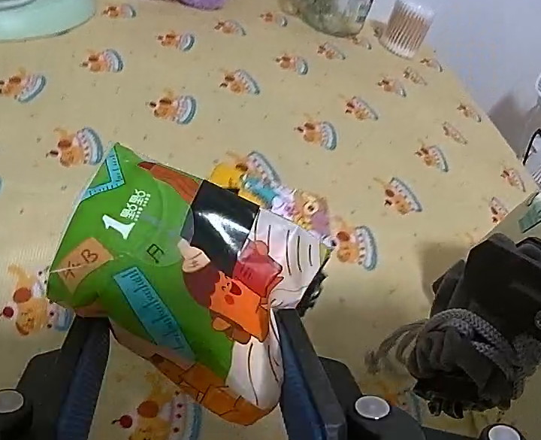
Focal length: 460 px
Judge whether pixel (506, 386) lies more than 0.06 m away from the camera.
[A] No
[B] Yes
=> B
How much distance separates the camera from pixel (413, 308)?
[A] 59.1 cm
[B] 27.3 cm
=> B
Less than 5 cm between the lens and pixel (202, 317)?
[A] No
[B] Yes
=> A
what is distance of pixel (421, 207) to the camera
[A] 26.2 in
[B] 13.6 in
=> B
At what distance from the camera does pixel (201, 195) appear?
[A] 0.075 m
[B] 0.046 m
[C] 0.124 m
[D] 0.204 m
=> C
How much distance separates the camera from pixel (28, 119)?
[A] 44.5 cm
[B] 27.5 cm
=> B
